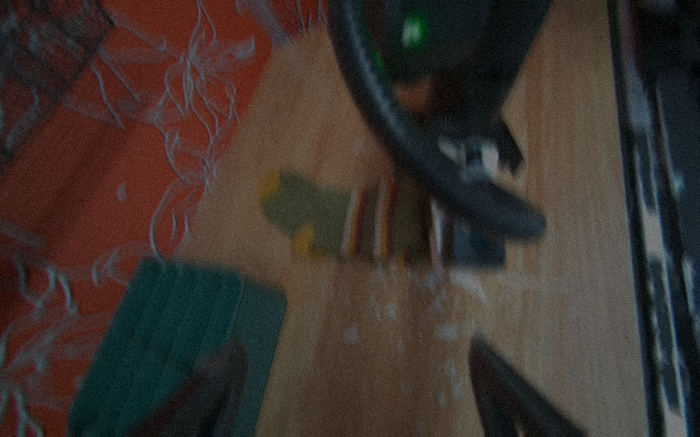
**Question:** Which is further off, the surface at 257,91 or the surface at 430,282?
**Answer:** The surface at 257,91 sits farther back.

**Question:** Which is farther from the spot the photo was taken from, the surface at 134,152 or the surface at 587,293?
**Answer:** I think the surface at 134,152.

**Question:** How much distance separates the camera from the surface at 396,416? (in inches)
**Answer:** Estimated at 9.0 in.

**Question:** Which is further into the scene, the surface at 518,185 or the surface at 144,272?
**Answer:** That would be the surface at 144,272.

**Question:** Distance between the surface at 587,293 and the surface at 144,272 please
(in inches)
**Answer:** It comes to 23.6 in.

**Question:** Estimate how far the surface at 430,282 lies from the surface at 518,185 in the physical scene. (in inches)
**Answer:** It comes to 5.1 in.

